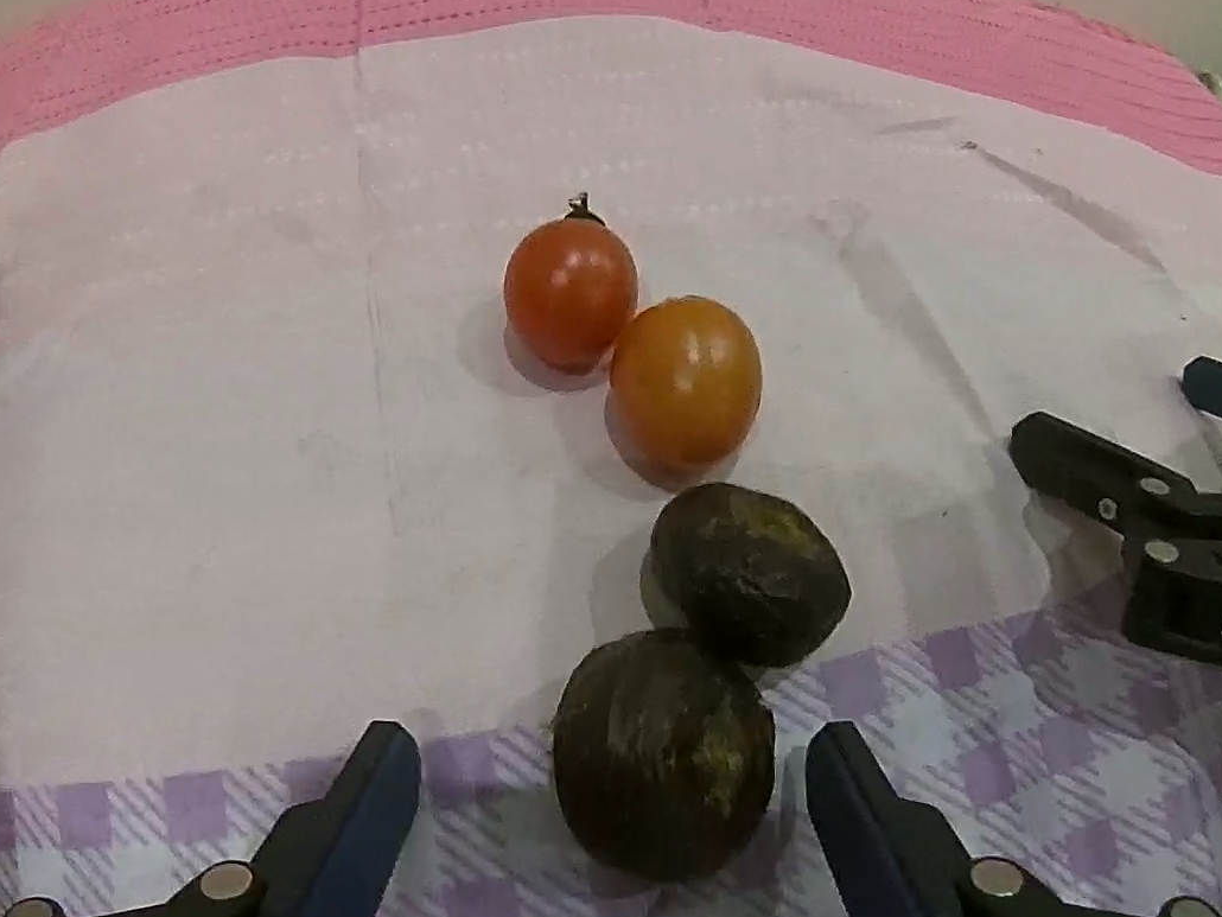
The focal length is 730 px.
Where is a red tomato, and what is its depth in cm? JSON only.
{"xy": [568, 295], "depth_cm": 14.1}
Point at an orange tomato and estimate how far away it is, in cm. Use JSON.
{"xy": [687, 383], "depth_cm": 13.3}
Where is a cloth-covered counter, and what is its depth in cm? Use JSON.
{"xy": [205, 402], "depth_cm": 14.7}
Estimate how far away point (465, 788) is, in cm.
12.2
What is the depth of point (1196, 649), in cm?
10.3
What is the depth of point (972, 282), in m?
0.192
